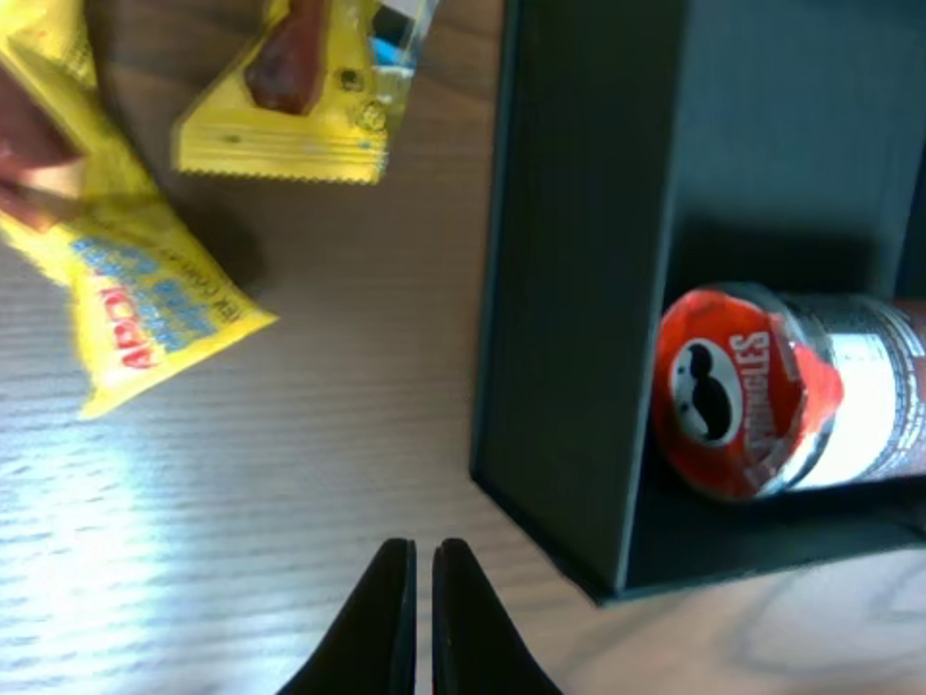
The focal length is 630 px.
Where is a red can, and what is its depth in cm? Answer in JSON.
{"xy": [822, 389], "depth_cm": 17.6}
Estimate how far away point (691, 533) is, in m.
0.187
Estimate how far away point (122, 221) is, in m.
0.157
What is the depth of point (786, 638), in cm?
29.8
